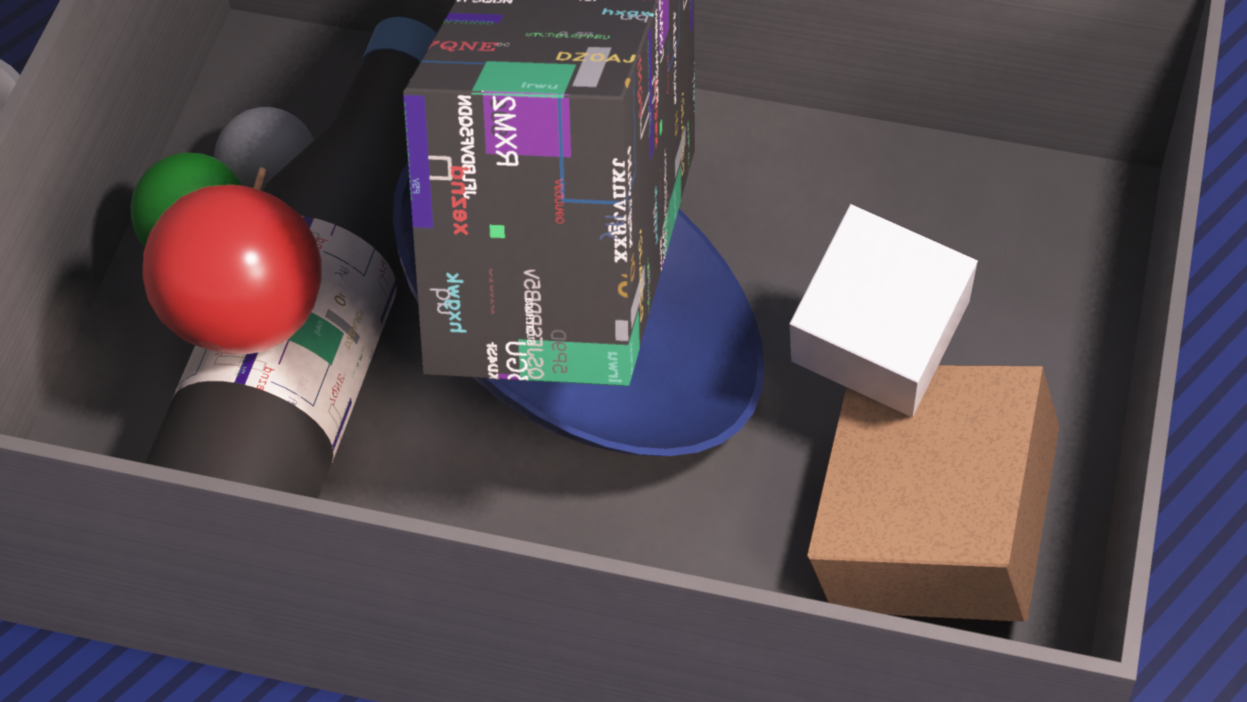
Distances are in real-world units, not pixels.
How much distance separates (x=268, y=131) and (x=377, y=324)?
9.9cm

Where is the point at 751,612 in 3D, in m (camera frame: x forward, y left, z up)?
(0.680, -0.037, -0.077)

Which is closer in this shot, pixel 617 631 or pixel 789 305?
pixel 617 631

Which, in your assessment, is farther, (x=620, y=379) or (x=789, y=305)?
(x=789, y=305)

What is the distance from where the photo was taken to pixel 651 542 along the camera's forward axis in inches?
32.42

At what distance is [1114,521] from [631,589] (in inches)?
8.01

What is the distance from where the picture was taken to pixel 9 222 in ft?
2.637

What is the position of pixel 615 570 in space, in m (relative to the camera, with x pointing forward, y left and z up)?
(0.682, 0.002, -0.065)

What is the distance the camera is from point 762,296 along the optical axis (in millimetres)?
886

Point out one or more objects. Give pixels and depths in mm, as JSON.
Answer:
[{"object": "box", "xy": [547, 183], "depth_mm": 684}]

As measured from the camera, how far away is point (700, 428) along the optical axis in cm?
83.0

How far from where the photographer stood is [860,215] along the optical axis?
2.547 feet

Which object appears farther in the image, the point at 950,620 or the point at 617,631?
the point at 950,620

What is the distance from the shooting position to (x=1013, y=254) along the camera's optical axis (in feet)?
2.940

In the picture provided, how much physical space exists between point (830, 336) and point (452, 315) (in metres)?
0.133

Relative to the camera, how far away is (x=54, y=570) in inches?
30.35

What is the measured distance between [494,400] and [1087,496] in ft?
0.717

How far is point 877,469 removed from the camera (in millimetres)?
794
